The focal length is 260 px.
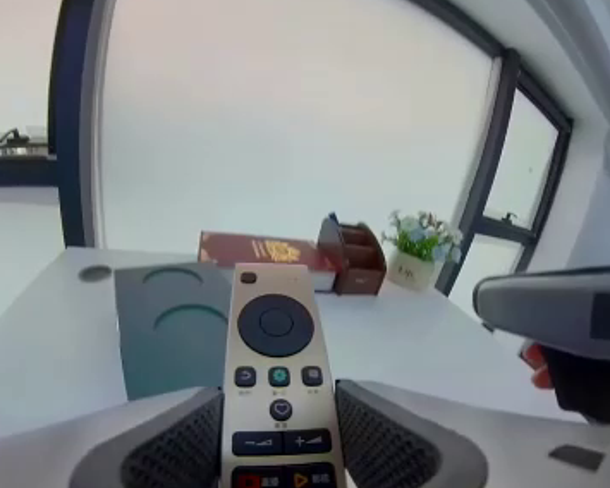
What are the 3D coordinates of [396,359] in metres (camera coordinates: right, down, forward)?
(0.141, 0.174, 0.366)

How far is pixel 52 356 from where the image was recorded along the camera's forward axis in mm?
205

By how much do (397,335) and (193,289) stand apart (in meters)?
0.34

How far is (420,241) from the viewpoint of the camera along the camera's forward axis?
57.8 cm

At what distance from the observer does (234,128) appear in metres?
0.78

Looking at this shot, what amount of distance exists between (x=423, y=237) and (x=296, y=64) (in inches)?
26.16

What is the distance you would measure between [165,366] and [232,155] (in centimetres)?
74.3

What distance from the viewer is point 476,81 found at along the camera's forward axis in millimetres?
1007

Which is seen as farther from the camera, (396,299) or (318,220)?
(318,220)

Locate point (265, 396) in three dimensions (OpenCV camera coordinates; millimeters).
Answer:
(-14, 56, 85)

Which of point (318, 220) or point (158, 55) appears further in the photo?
point (318, 220)

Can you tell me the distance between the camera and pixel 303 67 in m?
0.77

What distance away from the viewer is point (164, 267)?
335mm

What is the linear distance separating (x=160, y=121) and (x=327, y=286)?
692mm

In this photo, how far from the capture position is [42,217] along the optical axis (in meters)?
0.62

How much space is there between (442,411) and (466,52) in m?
1.43

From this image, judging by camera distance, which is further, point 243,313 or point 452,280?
point 452,280

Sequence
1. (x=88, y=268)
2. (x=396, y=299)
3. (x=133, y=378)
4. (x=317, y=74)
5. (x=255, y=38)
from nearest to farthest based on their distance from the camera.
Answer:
(x=133, y=378), (x=88, y=268), (x=396, y=299), (x=255, y=38), (x=317, y=74)

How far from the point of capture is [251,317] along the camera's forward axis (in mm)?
103

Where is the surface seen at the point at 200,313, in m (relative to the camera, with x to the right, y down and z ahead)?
(-0.117, 0.078, 0.269)

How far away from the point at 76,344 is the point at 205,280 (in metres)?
0.19

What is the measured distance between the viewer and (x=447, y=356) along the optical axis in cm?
39.6

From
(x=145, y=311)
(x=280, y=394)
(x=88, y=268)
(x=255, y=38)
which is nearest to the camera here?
(x=280, y=394)
